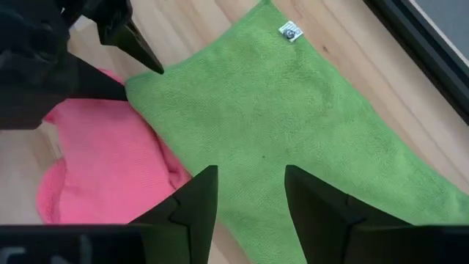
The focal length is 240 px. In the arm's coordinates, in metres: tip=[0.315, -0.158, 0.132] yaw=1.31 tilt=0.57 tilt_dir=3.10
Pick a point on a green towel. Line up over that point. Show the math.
Green towel: at (253, 109)
Where the gripper would land: (260, 177)
Gap right in the image ≈ -0.007 m
Gap up in the image ≈ 0.070 m
Image right, in the arm's axes = (cos(yaw), sin(yaw)) = (cos(1.31), sin(1.31)) = (0.258, 0.966)
Image up, in the arm's axes = (-sin(yaw), cos(yaw)) = (-0.966, 0.258)
Move = gap right · image right + gap up · image up = -0.007 · (0.258, 0.966) + 0.070 · (-0.966, 0.258) = (-0.069, 0.011) m
Goal = tip + move = (0.315, -0.158) + (-0.069, 0.011) = (0.246, -0.147) m
Length of the move = √((-0.069)² + 0.011²) = 0.070 m
Lined up already (within 0.02 m)? 0.070 ≥ 0.02, so no
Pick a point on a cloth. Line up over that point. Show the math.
Cloth: at (118, 172)
Where the gripper would land: (260, 177)
Gap right in the image ≈ -0.138 m
Gap up in the image ≈ 0.004 m
Image right, in the arm's axes = (cos(yaw), sin(yaw)) = (cos(1.31), sin(1.31)) = (0.258, 0.966)
Image up, in the arm's axes = (-sin(yaw), cos(yaw)) = (-0.966, 0.258)
Move = gap right · image right + gap up · image up = -0.138 · (0.258, 0.966) + 0.004 · (-0.966, 0.258) = (-0.039, -0.132) m
Goal = tip + move = (0.315, -0.158) + (-0.039, -0.132) = (0.276, -0.290) m
Length of the move = √((-0.039)² + (-0.132)²) = 0.138 m
Lined up already (within 0.02 m)? 0.138 ≥ 0.02, so no
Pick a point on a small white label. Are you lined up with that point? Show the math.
Small white label: at (290, 30)
Where the gripper would land: (260, 177)
Gap right in the image ≈ 0.035 m
Gap up in the image ≈ 0.157 m
Image right, in the arm's axes = (cos(yaw), sin(yaw)) = (cos(1.31), sin(1.31)) = (0.258, 0.966)
Image up, in the arm's axes = (-sin(yaw), cos(yaw)) = (-0.966, 0.258)
Move = gap right · image right + gap up · image up = 0.035 · (0.258, 0.966) + 0.157 · (-0.966, 0.258) = (-0.143, 0.074) m
Goal = tip + move = (0.315, -0.158) + (-0.143, 0.074) = (0.172, -0.084) m
Length of the move = √((-0.143)² + 0.074²) = 0.161 m
Lined up (within 0.02 m)? 0.161 ≥ 0.02, so no
